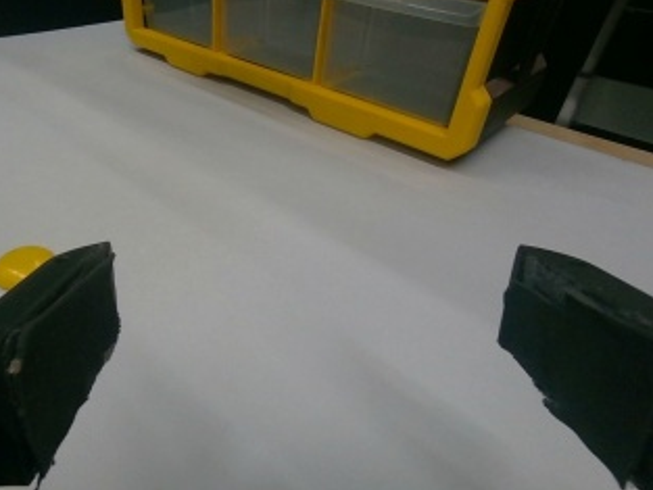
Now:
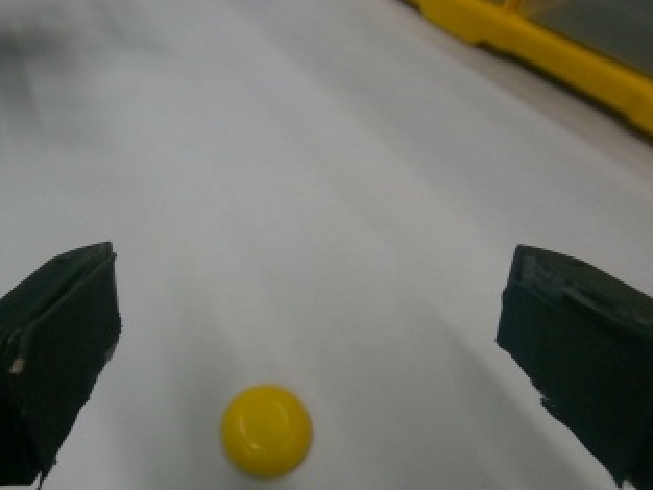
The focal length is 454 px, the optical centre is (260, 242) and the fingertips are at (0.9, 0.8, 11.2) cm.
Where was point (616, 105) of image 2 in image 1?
[282, 95]
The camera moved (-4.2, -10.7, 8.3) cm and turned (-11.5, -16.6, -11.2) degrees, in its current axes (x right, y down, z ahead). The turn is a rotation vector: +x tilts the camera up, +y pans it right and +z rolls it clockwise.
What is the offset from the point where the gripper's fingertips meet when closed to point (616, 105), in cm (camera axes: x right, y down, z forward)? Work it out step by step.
Same point in image 1: (282, 95)
Lens distortion: small
Without the rotation = (282, 95) rotated by (11.5, 16.6, 11.2) degrees = (472, -7)
Parallax in x = 472 − 616 = -144 px
Pixels from centre = 472 − 260 = 212 px
Depth = (focal length × move right − pixels from centre × move ahead) / parallax = (454 × (-4.2) − 212 × 8.3) / (-144) = (-1906.8 − 1759.6) / (-144) = -3666.4 / (-144) = 25.5 cm
Right of the camera ≈ 20.2 cm
Down from the camera ≈ -7.8 cm
Offset = (right, down, depth) − fingertips = (20.2, -7.8, 25.5) − (0.9, 0.8, 11.2) = (19.3, -8.6, 14.3) cm
Between the fingers? no
